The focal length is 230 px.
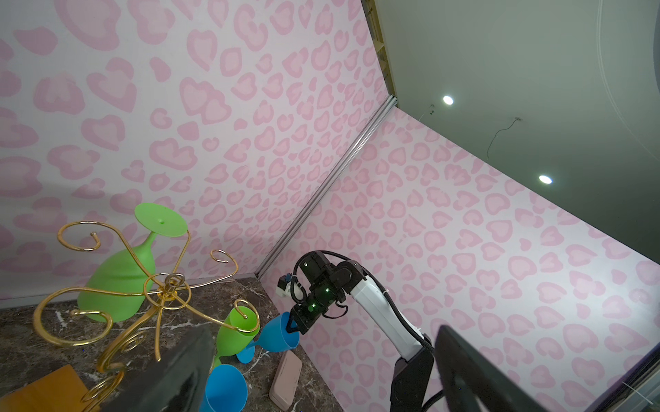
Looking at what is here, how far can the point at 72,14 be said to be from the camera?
312mm

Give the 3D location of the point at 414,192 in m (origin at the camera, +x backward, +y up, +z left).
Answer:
(-0.893, 0.046, -0.356)

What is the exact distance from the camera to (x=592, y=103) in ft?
5.15

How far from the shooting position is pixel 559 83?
1602mm

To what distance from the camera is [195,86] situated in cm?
46.9

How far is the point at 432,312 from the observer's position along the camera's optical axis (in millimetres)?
806

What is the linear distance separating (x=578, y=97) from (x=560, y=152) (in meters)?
0.69

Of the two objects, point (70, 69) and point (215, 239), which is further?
point (215, 239)

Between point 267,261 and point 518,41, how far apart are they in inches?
81.74

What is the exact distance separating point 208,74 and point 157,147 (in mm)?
178

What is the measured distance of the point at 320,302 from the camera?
588 mm

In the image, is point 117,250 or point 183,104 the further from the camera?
point 117,250

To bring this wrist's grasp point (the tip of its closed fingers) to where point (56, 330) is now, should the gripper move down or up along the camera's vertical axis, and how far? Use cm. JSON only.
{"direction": "down", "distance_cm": 17.9}

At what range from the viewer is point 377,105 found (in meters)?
0.95

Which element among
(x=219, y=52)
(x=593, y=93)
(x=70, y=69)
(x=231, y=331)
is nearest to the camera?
(x=70, y=69)

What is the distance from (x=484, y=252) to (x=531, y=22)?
60.77 inches

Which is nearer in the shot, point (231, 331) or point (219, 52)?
point (219, 52)

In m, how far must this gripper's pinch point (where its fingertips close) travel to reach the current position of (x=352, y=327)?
0.91

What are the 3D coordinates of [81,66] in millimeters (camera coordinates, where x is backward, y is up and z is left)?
(-345, 196, 361)

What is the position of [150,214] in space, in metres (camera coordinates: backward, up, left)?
(-0.353, -0.012, 0.263)

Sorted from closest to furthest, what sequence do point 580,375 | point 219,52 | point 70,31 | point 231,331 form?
point 70,31 → point 219,52 → point 231,331 → point 580,375

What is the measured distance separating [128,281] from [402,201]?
0.83 metres

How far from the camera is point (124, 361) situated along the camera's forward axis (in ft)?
1.60

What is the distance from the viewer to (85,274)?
1.743 ft

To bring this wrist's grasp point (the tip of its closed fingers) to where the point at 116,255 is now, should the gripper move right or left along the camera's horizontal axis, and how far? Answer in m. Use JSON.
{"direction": "left", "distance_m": 0.322}

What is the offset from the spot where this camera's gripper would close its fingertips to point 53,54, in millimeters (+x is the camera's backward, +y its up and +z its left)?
(-225, 248, 375)

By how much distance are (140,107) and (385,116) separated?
0.84 metres
